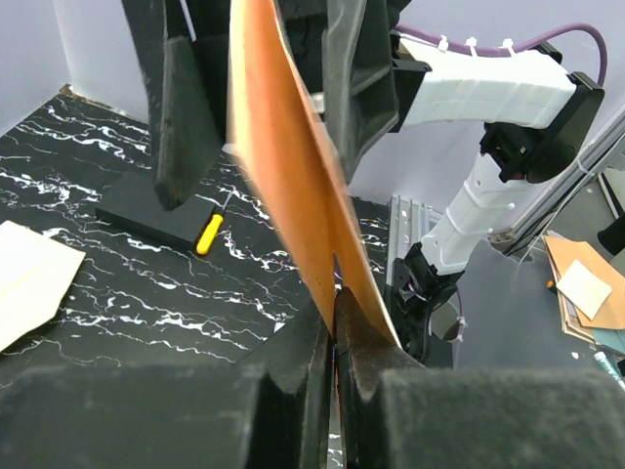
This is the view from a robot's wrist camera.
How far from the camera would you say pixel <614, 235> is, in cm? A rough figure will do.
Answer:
251
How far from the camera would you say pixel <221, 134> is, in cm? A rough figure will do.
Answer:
20
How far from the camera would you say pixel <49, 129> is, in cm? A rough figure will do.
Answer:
79
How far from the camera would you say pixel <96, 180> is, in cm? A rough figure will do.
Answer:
74
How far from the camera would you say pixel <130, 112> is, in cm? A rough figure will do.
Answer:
89
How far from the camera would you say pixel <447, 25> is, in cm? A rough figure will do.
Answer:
68
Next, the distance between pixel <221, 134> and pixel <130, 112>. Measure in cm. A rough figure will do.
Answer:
80
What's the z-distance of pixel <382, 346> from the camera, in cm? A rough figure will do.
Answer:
9
